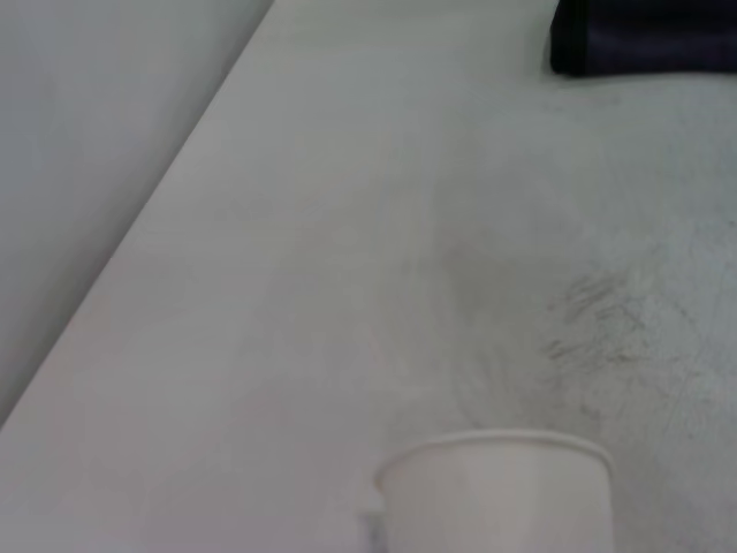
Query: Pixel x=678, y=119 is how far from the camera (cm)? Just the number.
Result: 37.8
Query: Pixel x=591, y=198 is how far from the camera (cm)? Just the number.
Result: 35.9
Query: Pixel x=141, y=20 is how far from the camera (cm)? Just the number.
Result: 44.1
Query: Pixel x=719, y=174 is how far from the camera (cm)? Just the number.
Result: 34.9
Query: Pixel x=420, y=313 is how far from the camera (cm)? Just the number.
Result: 33.7
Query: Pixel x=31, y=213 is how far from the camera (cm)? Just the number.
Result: 37.3
